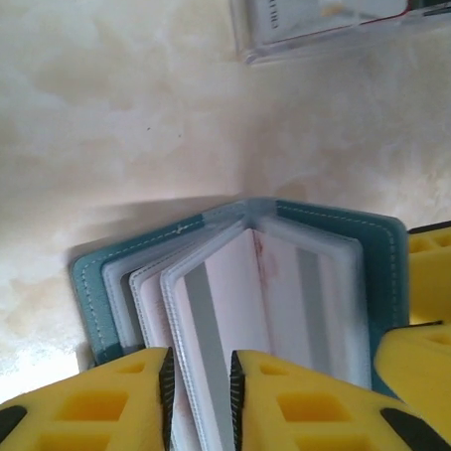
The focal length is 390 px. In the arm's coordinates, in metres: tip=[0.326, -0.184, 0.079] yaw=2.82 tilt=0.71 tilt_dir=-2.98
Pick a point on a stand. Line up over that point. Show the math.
Stand: pixel (346, 28)
Spot straight below the gripper: (107, 303)
Gap right in the image ≈ 0.089 m
Gap up in the image ≈ 0.101 m
Image right, in the arm's axes = (cos(yaw), sin(yaw)) = (cos(2.82), sin(2.82)) = (-0.949, 0.316)
Image up, in the arm's axes = (-sin(yaw), cos(yaw)) = (-0.316, -0.949)
Move = gap right × image right + gap up × image up = 0.089 × (-0.949, 0.316) + 0.101 × (-0.316, -0.949) = (-0.116, -0.068) m
Target = tip + move = (0.326, -0.184) + (-0.116, -0.068) = (0.210, -0.252) m
Length of the move = √((-0.116)² + (-0.068)²) = 0.134 m
Lined up before moving (within 0.02 m)? 0.134 ≥ 0.02, so no
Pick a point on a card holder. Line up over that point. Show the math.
Card holder: pixel (117, 281)
Spot straight below the gripper: (107, 303)
Gap right in the image ≈ 0.004 m
Gap up in the image ≈ 0.008 m
Image right, in the arm's axes = (cos(yaw), sin(yaw)) = (cos(2.82), sin(2.82)) = (-0.949, 0.316)
Image up, in the arm's axes = (-sin(yaw), cos(yaw)) = (-0.316, -0.949)
Move = gap right × image right + gap up × image up = 0.004 × (-0.949, 0.316) + 0.008 × (-0.316, -0.949) = (-0.006, -0.006) m
Target = tip + move = (0.326, -0.184) + (-0.006, -0.006) = (0.320, -0.190) m
Length of the move = √((-0.006)² + (-0.006)²) = 0.008 m
Lined up before moving (within 0.02 m)? 0.008 < 0.02, so yes
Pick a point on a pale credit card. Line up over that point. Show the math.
Pale credit card: pixel (236, 291)
Spot straight below the gripper: (107, 303)
Gap right in the image ≈ 0.052 m
Gap up in the image ≈ -0.003 m
Image right, in the arm's axes = (cos(yaw), sin(yaw)) = (cos(2.82), sin(2.82)) = (-0.949, 0.316)
Image up, in the arm's axes = (-sin(yaw), cos(yaw)) = (-0.316, -0.949)
Move = gap right × image right + gap up × image up = 0.052 × (-0.949, 0.316) + (-0.003) × (-0.316, -0.949) = (-0.048, 0.019) m
Target = tip + move = (0.326, -0.184) + (-0.048, 0.019) = (0.278, -0.165) m
Length of the move = √((-0.048)² + 0.019²) = 0.052 m
Lined up before moving (within 0.02 m)? 0.052 ≥ 0.02, so no
